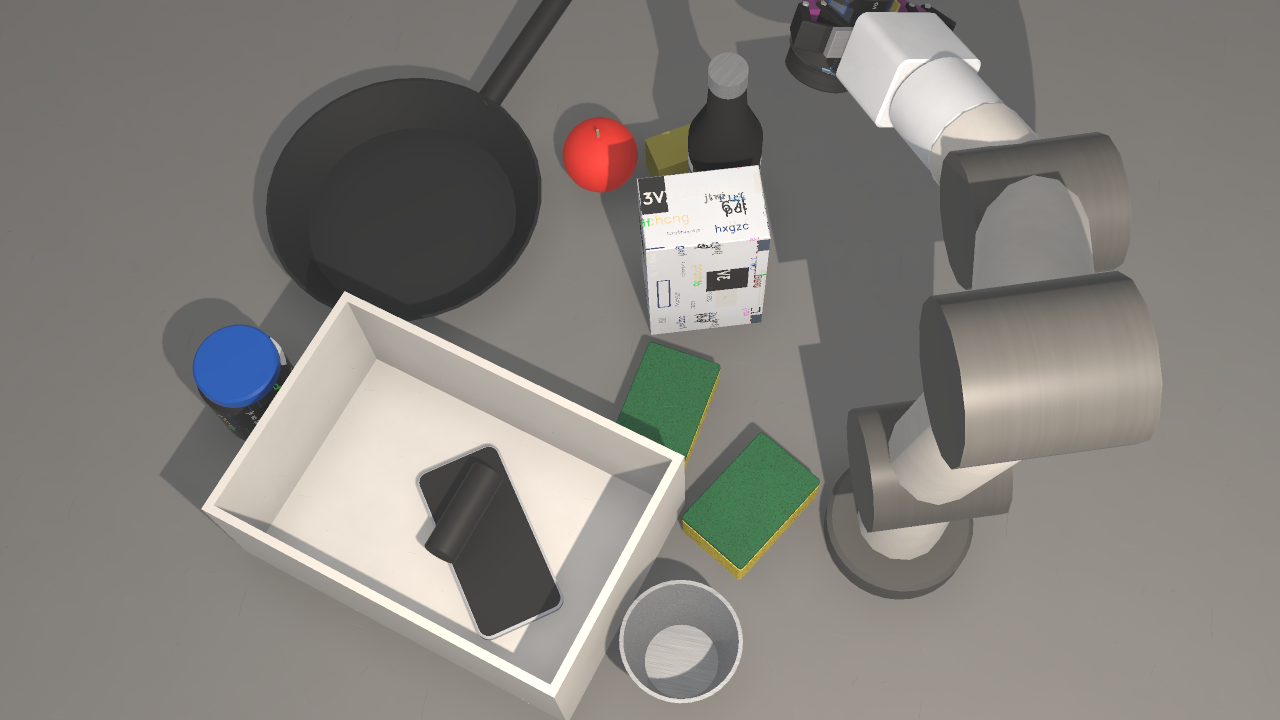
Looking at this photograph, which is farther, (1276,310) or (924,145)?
(1276,310)

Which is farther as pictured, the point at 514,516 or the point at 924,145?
the point at 514,516

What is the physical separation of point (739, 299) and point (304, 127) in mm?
420

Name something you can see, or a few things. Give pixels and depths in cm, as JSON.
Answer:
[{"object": "jar", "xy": [240, 375], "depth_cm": 114.9}, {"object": "cup", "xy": [681, 641], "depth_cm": 114.8}]

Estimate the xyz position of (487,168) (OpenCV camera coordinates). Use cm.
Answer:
(-13.8, -17.3, 131.8)

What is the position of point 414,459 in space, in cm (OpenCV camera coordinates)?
(-18.8, 8.3, 121.5)

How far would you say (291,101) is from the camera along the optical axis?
135.7 centimetres

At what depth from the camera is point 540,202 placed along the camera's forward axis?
4.122ft

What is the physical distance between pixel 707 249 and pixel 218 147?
50.5 cm

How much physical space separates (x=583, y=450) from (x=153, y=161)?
49.9 cm

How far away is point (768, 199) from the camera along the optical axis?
1.30m

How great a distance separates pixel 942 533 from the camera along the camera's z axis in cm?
112.4

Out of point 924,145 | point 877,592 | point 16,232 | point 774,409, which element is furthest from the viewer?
point 16,232

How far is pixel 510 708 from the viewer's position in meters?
1.14

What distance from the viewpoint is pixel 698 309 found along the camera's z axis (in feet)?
3.99

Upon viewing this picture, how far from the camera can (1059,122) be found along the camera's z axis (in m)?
1.32

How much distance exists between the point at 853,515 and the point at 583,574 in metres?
0.22

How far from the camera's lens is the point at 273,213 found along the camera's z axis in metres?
1.27
